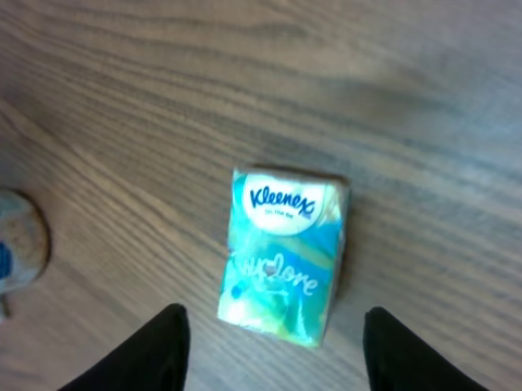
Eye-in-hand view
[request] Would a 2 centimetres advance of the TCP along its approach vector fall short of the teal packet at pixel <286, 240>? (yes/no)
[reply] Yes
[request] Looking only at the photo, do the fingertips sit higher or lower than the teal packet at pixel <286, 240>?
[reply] Lower
